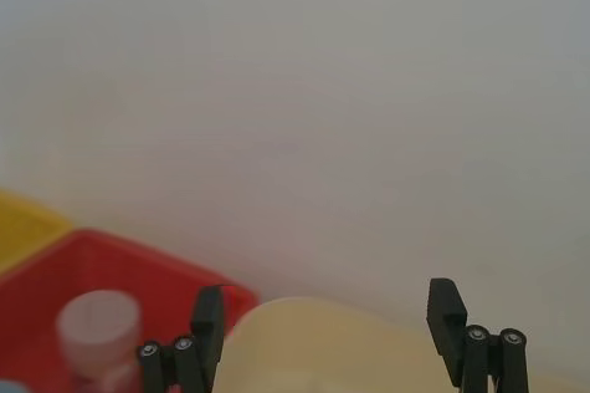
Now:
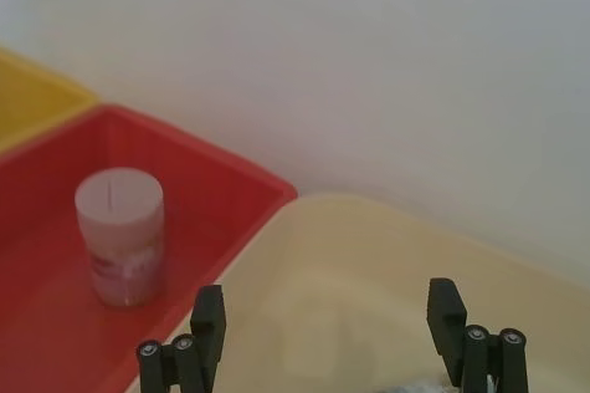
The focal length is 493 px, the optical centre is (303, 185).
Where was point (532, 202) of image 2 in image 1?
[468, 287]
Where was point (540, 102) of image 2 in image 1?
[460, 202]
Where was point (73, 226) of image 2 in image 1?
[52, 349]
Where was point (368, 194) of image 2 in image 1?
[326, 293]
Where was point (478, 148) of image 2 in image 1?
[416, 244]
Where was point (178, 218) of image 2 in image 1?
[152, 331]
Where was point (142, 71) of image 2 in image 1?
[113, 196]
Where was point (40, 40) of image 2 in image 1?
[17, 174]
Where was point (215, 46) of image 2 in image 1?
[180, 172]
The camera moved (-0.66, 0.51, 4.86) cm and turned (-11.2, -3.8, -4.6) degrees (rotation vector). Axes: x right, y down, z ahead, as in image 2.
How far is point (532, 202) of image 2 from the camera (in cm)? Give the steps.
Same point in image 1: (468, 287)
Lens distortion: small
With the camera's turn undone = (468, 287) rotated by (11.2, 3.8, 4.6) degrees = (496, 205)
Parallax in x = 496 − 532 = -36 px
Pixels from centre = 496 − 303 = 193 px
Depth = (focal length × move right − pixels from centre × move ahead) / parallax = (493 × (-0.66) − 193 × 4.86) / (-36) = (-325.38 − 937.98) / (-36) = -1263.36 / (-36) = 35.1 cm
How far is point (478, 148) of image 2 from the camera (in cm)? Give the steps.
Same point in image 1: (416, 244)
Lens distortion: small
With the camera's turn undone = (416, 244) rotated by (11.2, 3.8, 4.6) degrees = (449, 158)
Parallax in x = 449 − 478 = -29 px
Pixels from centre = 449 − 303 = 146 px
Depth = (focal length × move right − pixels from centre × move ahead) / parallax = (493 × (-0.66) − 146 × 4.86) / (-29) = (-325.38 − 709.56) / (-29) = -1034.94 / (-29) = 35.7 cm
